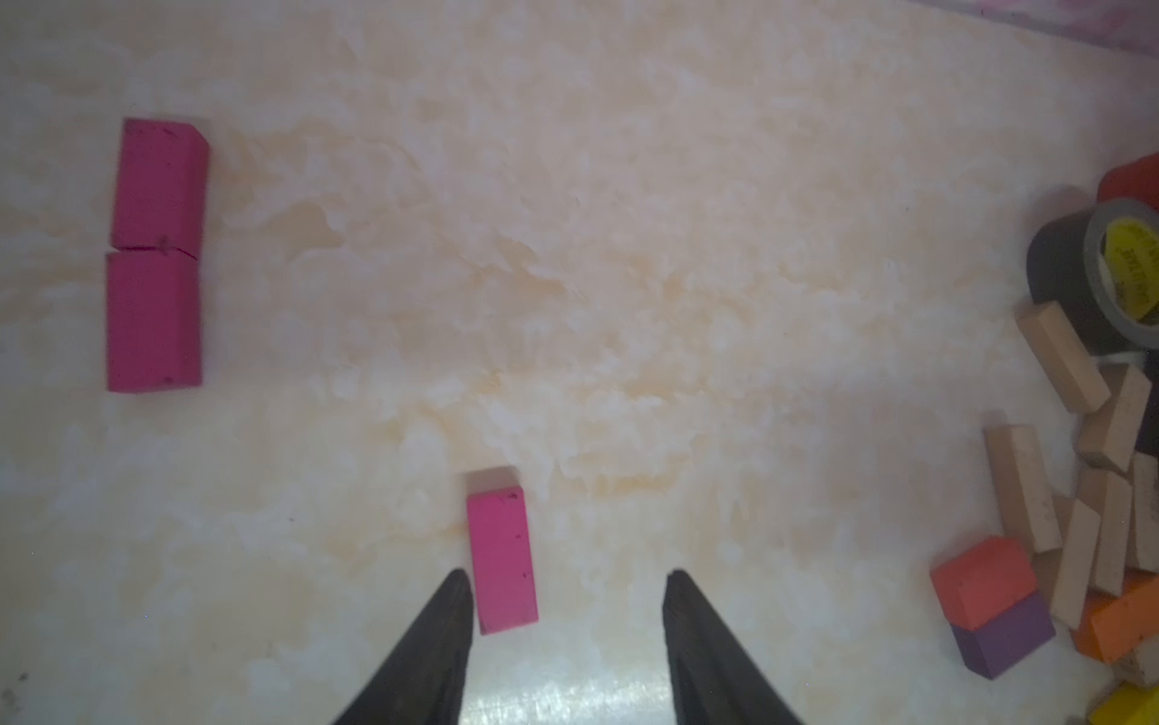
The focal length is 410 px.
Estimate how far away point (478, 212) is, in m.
0.232
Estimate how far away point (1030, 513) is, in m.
0.260
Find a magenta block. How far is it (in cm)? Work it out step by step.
Location: (497, 512)
Edge pixels: (472, 563), (531, 556)
Apparent size = sqrt((531 - 472)^2 + (563 - 556)^2) = 59 px
True size: about 2.8 cm
Depth = focal length * true size / apparent size = 410 * 2.8 / 59 = 19.5 cm
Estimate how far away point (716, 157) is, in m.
0.268
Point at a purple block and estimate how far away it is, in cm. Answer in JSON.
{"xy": [1020, 630], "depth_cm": 24.6}
